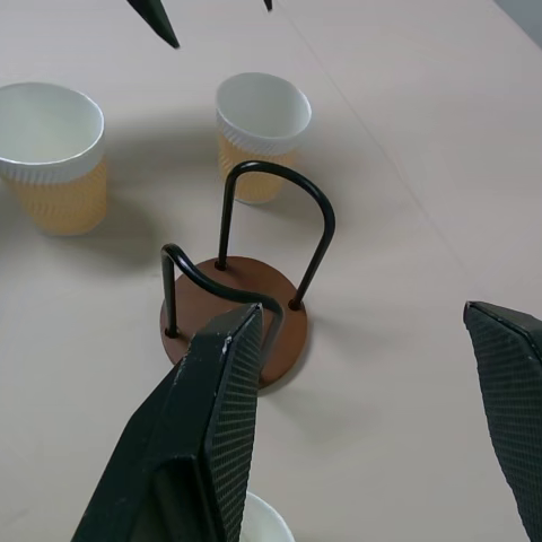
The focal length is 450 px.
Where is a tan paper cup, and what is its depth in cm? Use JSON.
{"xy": [37, 132], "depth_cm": 30.8}
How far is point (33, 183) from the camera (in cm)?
27.7
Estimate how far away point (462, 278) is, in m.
0.402
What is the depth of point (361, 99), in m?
0.487
